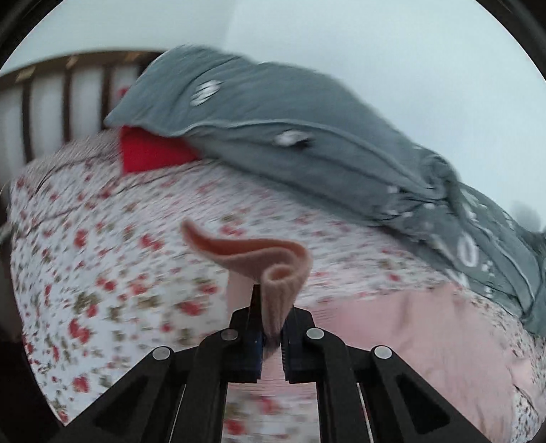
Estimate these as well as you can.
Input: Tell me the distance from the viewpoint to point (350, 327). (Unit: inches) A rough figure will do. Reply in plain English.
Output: Close to 10 in.
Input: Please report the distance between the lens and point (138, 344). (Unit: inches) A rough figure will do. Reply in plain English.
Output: 7 in or so.
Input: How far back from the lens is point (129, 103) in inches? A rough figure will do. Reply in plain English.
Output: Roughly 15 in from the viewpoint.
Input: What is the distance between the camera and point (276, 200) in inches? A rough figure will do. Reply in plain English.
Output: I'd estimate 19 in.
